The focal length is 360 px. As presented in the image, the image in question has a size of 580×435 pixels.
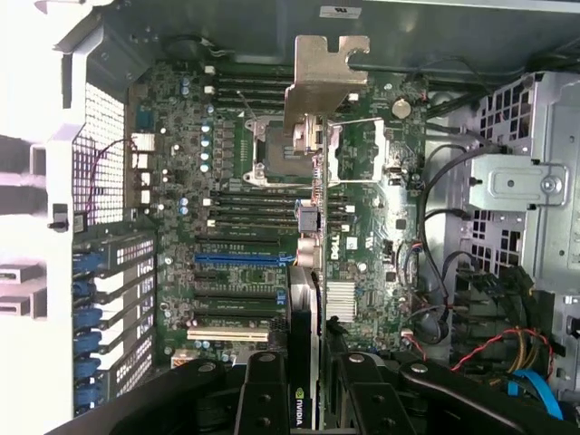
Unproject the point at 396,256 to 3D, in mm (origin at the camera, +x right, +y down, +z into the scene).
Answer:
(117, 39, 390)

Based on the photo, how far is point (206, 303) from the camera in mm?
389

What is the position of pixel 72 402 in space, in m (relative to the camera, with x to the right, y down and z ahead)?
(-0.148, 0.124, 0.240)

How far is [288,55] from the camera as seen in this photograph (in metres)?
0.354

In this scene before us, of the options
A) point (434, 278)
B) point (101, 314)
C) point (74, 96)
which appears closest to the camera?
point (74, 96)

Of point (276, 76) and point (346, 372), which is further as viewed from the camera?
point (276, 76)

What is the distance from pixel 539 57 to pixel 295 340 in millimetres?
355

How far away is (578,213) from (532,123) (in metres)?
0.089

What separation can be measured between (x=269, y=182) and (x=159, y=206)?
118 mm

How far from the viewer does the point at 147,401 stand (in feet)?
0.269

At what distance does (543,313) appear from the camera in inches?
12.29

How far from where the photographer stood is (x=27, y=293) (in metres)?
0.394

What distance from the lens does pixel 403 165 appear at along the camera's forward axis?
38.3cm

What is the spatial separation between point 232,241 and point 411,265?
198mm

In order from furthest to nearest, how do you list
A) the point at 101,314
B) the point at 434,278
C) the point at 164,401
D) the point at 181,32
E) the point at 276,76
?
the point at 434,278 → the point at 276,76 → the point at 181,32 → the point at 101,314 → the point at 164,401

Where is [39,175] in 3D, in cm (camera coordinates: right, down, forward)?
(-27.6, -5.1, 39.0)

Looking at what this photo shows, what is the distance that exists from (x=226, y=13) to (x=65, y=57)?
118 mm

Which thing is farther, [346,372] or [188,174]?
[188,174]

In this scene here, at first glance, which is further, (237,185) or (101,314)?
(237,185)

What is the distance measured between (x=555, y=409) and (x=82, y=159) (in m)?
0.386

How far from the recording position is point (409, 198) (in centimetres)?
38.7

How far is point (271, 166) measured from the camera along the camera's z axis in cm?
37.9

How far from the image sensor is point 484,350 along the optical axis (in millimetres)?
316
